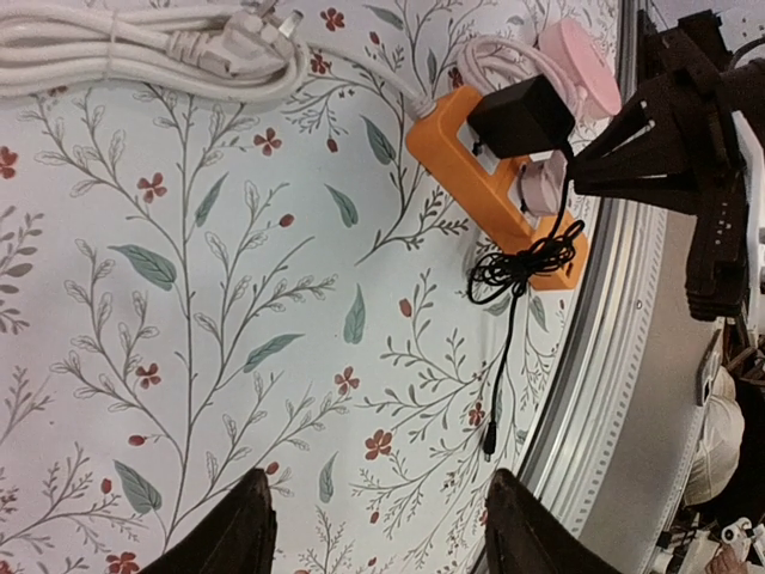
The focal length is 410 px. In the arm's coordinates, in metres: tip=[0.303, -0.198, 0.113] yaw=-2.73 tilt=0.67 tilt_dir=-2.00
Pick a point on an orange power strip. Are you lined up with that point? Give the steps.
Orange power strip: at (479, 182)
Where the gripper would land if lowered straight down: (262, 385)
Offset right in the picture ≈ 0.119 m
Offset up in the picture ≈ 0.110 m
Picture right, in the arm's axes = (cos(yaw), sin(yaw)) = (cos(-2.73), sin(-2.73)) = (-0.916, -0.400)
Picture up, in the arm's axes = (-sin(yaw), cos(yaw)) = (0.400, -0.916)
Move = offset right × picture right + offset up × picture up = 0.119 × (-0.916, -0.400) + 0.110 × (0.400, -0.916) = (-0.065, -0.148) m
Goal = tip + move = (0.303, -0.198) + (-0.065, -0.148) = (0.238, -0.346) m
Length of the move = √((-0.065)² + (-0.148)²) = 0.162 m
Lined up (within 0.02 m)? 0.162 ≥ 0.02, so no
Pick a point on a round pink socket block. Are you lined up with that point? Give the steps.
Round pink socket block: at (567, 42)
Where the gripper would land if lowered straight down: (262, 385)
Offset right in the picture ≈ 0.226 m
Offset up in the picture ≈ 0.250 m
Picture right, in the arm's axes = (cos(yaw), sin(yaw)) = (cos(-2.73), sin(-2.73)) = (-0.916, -0.400)
Picture up, in the arm's axes = (-sin(yaw), cos(yaw)) = (0.400, -0.916)
Move = offset right × picture right + offset up × picture up = 0.226 × (-0.916, -0.400) + 0.250 × (0.400, -0.916) = (-0.107, -0.319) m
Goal = tip + move = (0.303, -0.198) + (-0.107, -0.319) = (0.196, -0.517) m
Length of the move = √((-0.107)² + (-0.319)²) = 0.336 m
Lined up (within 0.02 m)? 0.336 ≥ 0.02, so no
